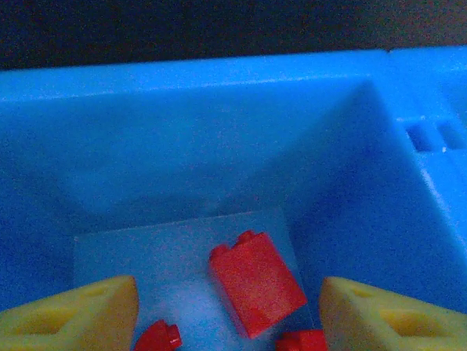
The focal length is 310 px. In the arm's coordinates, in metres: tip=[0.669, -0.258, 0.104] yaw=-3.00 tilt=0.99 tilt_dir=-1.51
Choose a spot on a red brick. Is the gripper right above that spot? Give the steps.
Red brick: pixel (257, 282)
Going straight down, the gripper lands at: (210, 317)
Error right in the picture ≈ 0.020 m
Error up in the picture ≈ 0.013 m
Picture right, in the arm's axes = (cos(yaw), sin(yaw)) = (cos(-3.00), sin(-3.00)) = (-0.990, -0.141)
Picture up, in the arm's axes = (-sin(yaw), cos(yaw)) = (0.141, -0.990)
Move = error right × picture right + error up × picture up = 0.020 × (-0.990, -0.141) + 0.013 × (0.141, -0.990) = (-0.018, -0.016) m
Goal = tip + move = (0.669, -0.258) + (-0.018, -0.016) = (0.651, -0.274) m
Distance to move = √((-0.018)² + (-0.016)²) = 0.024 m
Lined up (within 0.02 m)? 0.024 ≥ 0.02, so no
